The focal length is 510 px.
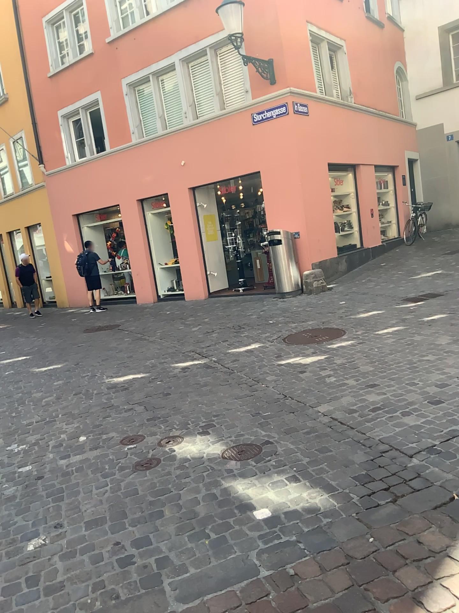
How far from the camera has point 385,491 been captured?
2480 mm

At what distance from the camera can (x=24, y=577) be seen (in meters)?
2.22

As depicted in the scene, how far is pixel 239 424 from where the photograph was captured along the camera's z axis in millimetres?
3617

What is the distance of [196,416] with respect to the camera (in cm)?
389

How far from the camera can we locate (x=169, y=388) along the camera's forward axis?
4.78m

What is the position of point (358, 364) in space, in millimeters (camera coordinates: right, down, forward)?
(1158, 534, 4613)

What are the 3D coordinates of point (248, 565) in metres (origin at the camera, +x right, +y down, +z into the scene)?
(0.07, 1.05, 2.06)

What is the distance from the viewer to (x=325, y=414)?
141 inches

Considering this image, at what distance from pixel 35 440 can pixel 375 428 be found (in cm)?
249

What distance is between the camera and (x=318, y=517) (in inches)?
91.7

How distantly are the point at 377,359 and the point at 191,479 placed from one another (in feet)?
7.96

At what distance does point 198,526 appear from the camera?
2377 mm

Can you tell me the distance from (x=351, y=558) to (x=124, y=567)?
94 centimetres

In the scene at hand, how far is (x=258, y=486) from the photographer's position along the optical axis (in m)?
2.68

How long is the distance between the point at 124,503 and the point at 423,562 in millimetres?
1498

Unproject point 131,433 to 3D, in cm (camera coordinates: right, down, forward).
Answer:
(-72, 93, 370)

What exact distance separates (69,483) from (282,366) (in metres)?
2.42
